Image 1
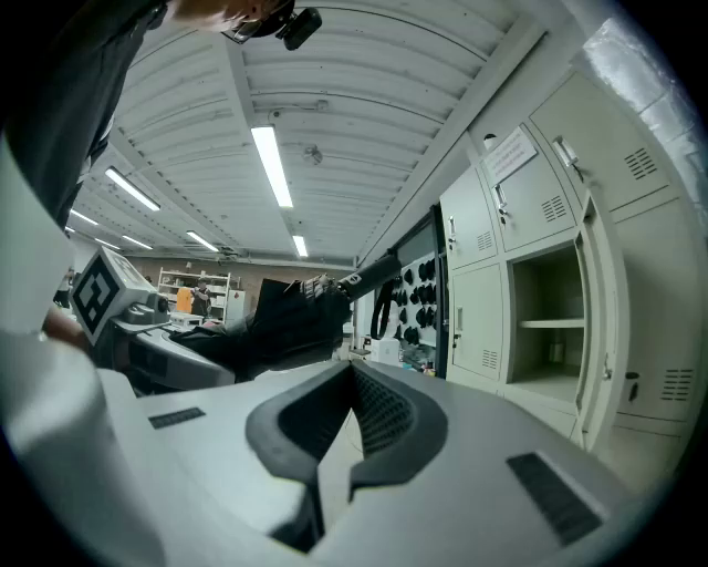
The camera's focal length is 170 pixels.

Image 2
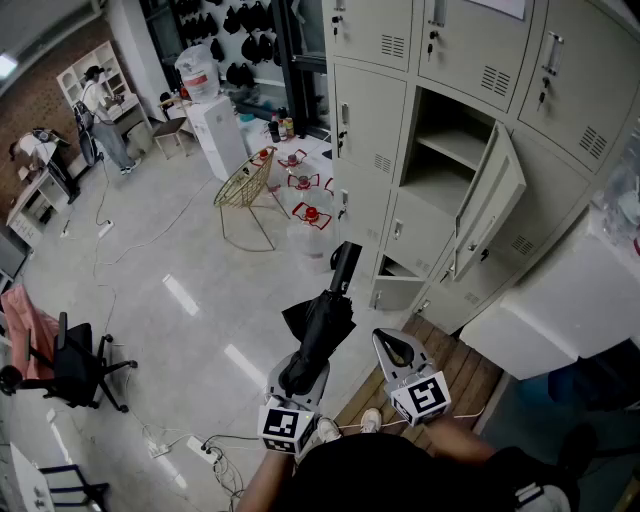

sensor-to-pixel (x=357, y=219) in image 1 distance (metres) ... 2.97
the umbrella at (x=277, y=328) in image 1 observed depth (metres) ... 0.14
